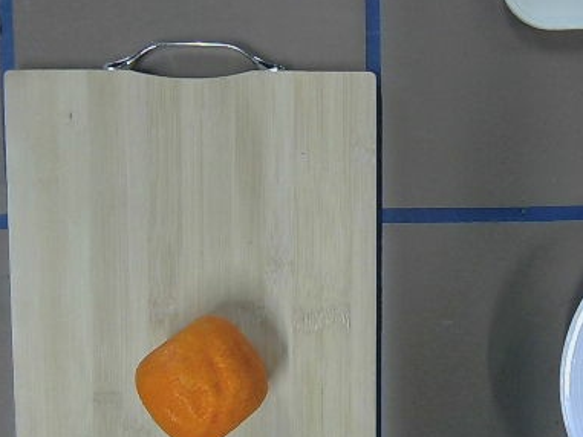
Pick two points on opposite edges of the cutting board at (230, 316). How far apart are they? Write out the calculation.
Actual size: about 24.3 cm
Opposite edges: (13, 316), (375, 316)
Size in pixels = 375 - 13 = 362 px
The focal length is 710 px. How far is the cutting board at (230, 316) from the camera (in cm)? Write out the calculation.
Depth = focal length * actual size / size in pixels = 710 * 24.3 / 362 = 47.7 cm
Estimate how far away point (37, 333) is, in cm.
47.4
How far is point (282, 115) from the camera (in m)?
0.463
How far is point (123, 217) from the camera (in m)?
0.469
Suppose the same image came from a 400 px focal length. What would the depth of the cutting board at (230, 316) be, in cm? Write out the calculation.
Depth = focal length * actual size / size in pixels = 400 * 24.3 / 362 = 26.9 cm
